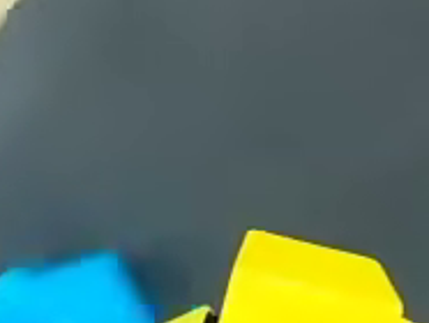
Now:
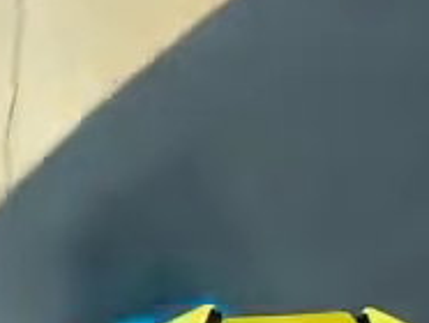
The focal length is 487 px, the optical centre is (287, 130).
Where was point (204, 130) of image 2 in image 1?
[87, 36]
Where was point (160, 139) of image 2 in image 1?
[42, 59]
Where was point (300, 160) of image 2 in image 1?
[194, 45]
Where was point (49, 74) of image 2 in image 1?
out of view
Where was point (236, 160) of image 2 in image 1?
[122, 61]
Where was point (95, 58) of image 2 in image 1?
hidden
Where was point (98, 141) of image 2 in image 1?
out of view
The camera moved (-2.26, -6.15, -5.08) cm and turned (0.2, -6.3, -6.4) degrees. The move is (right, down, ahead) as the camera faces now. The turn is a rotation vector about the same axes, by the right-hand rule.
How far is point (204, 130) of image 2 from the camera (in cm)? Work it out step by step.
In image 1: (87, 36)
Lens distortion: too large to triangulate
Estimated depth ≈ 31.1 cm
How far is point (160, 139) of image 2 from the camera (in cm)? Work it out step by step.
In image 1: (42, 59)
Lens distortion: too large to triangulate
Estimated depth ≈ 32.4 cm
